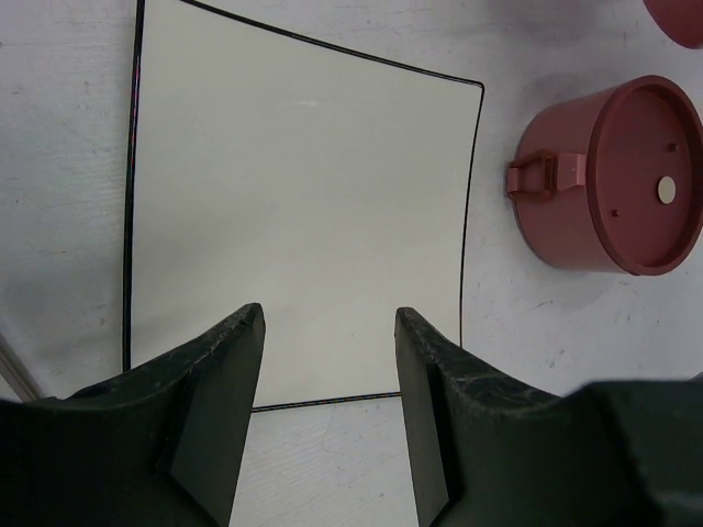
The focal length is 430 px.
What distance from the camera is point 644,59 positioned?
1.353ft

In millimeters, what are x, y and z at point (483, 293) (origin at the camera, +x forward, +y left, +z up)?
(338, -110, -20)

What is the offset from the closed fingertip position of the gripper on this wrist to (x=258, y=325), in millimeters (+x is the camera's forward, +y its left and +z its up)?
(-6, 23, -3)

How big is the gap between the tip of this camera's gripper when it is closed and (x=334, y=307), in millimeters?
122

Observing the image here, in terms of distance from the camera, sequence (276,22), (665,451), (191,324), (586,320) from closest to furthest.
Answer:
(665,451) → (191,324) → (276,22) → (586,320)

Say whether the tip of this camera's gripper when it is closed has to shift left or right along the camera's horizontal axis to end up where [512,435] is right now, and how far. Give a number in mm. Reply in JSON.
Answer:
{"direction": "right", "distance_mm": 24}

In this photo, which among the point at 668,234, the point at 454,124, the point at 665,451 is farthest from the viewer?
the point at 668,234

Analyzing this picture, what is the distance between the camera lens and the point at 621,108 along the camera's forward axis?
0.298 metres

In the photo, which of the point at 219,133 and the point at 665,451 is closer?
the point at 665,451

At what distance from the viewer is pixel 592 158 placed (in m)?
0.281

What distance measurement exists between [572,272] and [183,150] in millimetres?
336

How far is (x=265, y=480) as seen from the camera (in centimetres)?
26.7

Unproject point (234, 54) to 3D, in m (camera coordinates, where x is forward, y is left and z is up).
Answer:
(0.226, 0.057, 0.113)

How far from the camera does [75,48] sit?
0.211 metres

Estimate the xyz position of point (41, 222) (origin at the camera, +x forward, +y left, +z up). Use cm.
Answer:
(20.8, 14.8, 2.2)

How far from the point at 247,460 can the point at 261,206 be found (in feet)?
0.503

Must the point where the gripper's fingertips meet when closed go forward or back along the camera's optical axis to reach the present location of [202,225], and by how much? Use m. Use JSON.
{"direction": "forward", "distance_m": 0.083}

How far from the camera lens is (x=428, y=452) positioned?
0.088 m

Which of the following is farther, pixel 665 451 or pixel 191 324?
pixel 191 324

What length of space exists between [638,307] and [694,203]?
0.128 meters

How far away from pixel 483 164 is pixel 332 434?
22.7 centimetres

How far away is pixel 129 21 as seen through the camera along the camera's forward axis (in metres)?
0.220

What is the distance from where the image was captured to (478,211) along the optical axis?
0.330 meters

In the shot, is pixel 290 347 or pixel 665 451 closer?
pixel 665 451

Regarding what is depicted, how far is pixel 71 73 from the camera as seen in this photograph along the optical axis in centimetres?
21.1

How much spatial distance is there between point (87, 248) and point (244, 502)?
0.174 m

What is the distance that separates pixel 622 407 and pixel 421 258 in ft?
0.867
